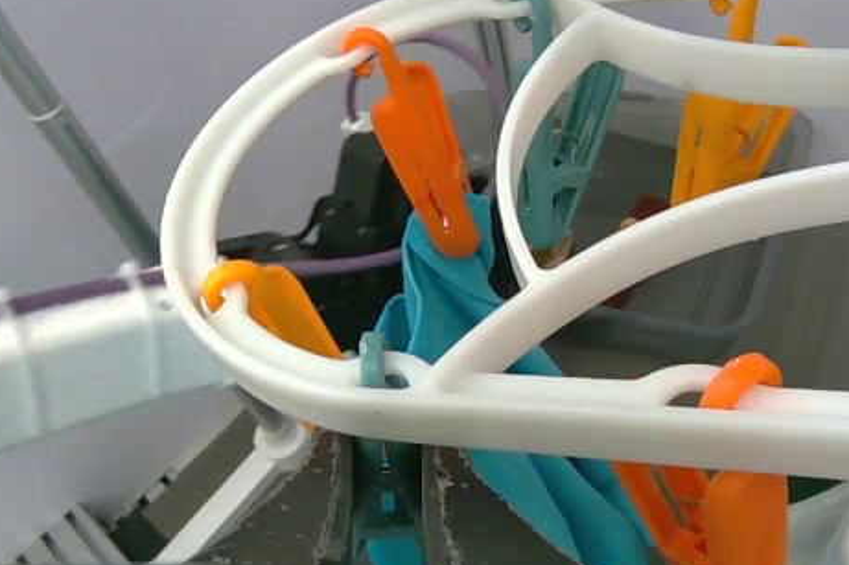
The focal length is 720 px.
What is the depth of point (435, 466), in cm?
11.1
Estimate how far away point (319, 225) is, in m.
0.423
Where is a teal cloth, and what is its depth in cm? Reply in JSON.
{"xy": [575, 501], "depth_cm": 16.8}
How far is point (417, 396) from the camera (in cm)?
11.4
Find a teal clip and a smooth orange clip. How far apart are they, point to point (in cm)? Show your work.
Teal clip: pixel (564, 149), depth ≈ 21.0 cm
Smooth orange clip: pixel (411, 118), depth ≈ 19.8 cm
Difference in the image plane ≈ 4.5 cm
Depth difference = 21.0 − 19.8 = 1.2 cm
Total distance = √(difference in the image plane² + depth difference²) = √(4.5² + 1.2²) = 4.7 cm
